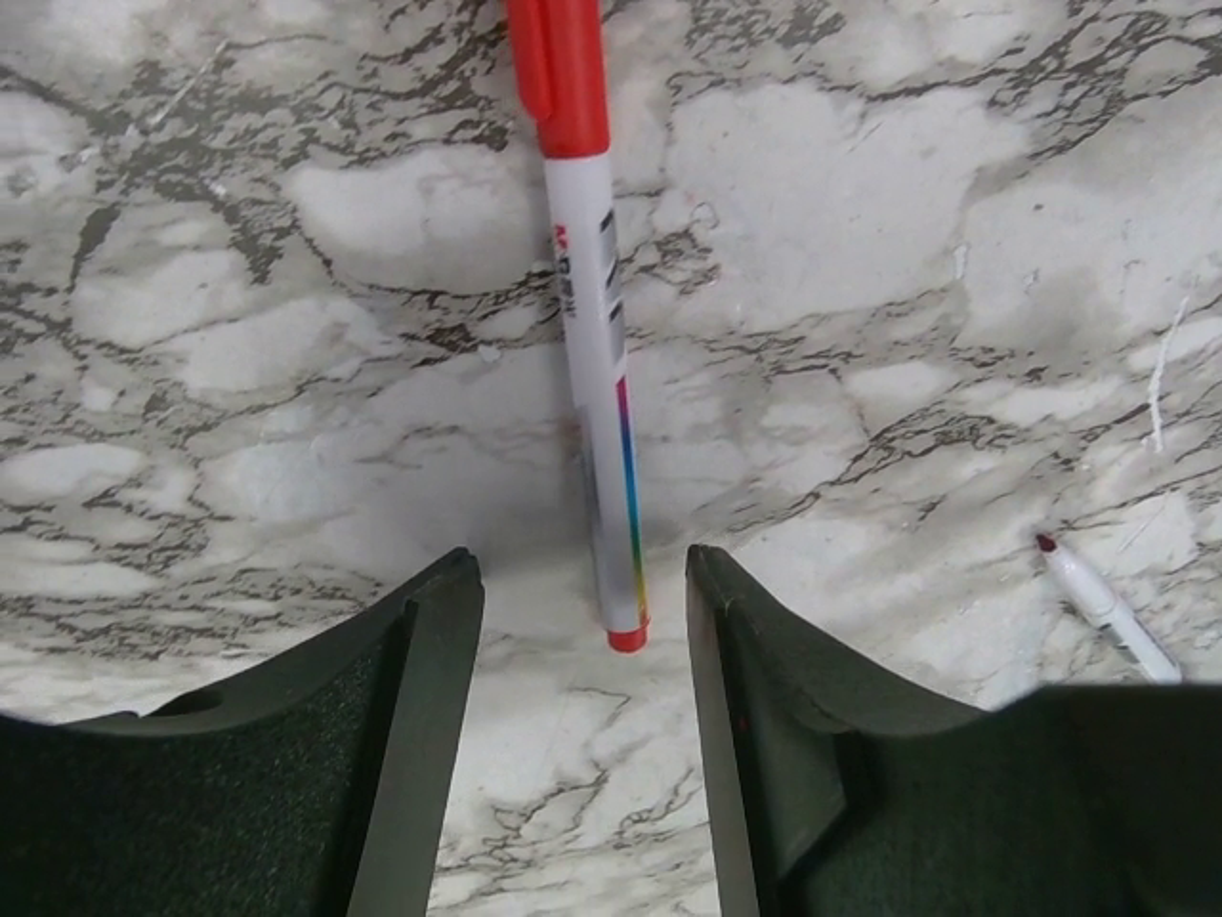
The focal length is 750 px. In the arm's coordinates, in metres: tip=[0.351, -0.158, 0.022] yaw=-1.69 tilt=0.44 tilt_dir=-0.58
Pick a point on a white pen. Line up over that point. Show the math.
White pen: pixel (1089, 591)
Going straight down, the gripper lands at: (576, 545)
Gap right in the picture ≈ 0.128 m
Gap up in the picture ≈ -0.029 m
Picture right, in the arm's axes = (cos(yaw), sin(yaw)) = (cos(-1.69), sin(-1.69)) = (-0.119, -0.993)
Picture up, in the arm's axes = (-sin(yaw), cos(yaw)) = (0.993, -0.119)
Move = gap right * picture right + gap up * picture up = 0.128 * (-0.119, -0.993) + (-0.029) * (0.993, -0.119) = (-0.044, -0.124) m
New position = tip + move = (0.351, -0.158) + (-0.044, -0.124) = (0.307, -0.282) m
Distance to move = sqrt((-0.044)^2 + (-0.124)^2) = 0.132 m
Lined up before moving (within 0.02 m)? 0.132 >= 0.02, so no
